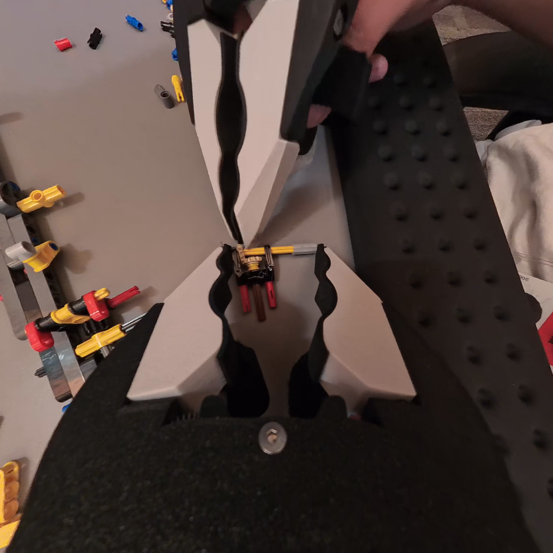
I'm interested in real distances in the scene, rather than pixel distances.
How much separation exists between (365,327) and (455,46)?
0.349m

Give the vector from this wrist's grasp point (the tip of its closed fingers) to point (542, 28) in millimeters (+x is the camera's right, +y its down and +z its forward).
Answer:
(176, -149, 1)

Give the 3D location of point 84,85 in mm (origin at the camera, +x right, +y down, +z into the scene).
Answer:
(-144, -143, 174)

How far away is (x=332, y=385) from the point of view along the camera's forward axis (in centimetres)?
7.1

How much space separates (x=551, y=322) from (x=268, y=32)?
25.3 centimetres

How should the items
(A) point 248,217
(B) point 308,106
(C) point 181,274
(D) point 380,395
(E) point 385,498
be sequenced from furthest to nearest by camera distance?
(C) point 181,274 → (A) point 248,217 → (B) point 308,106 → (D) point 380,395 → (E) point 385,498

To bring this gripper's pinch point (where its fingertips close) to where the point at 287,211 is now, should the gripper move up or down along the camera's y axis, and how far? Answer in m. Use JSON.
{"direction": "up", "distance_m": 0.031}

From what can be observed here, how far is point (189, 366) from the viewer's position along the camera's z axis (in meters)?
0.068

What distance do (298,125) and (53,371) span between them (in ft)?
0.558

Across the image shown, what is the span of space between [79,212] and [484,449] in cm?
21.5

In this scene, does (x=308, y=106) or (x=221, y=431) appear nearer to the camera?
(x=221, y=431)

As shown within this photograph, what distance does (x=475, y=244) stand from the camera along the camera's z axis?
0.144 metres

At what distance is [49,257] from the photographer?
13.0cm

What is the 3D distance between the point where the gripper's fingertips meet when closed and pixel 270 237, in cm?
1.4

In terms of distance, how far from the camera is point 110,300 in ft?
0.425

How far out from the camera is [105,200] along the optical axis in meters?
0.154

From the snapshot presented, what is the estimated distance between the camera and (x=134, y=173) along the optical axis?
160mm

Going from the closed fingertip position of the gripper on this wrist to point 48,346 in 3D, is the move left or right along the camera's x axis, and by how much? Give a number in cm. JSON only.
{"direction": "left", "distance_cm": 10.9}

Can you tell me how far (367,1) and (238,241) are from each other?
0.122m

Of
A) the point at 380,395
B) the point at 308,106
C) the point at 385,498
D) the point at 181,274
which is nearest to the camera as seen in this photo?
the point at 385,498

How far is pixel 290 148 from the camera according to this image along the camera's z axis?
0.101m

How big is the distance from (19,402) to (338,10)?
0.224m

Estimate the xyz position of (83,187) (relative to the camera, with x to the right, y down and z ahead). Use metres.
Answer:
(-0.129, -0.059, 0.155)

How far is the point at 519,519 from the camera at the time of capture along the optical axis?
4.3 cm

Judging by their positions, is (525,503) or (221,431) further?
(525,503)

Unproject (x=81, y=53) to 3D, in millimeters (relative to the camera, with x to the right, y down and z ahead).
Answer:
(-152, -174, 181)

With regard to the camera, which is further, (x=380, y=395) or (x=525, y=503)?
(x=525, y=503)
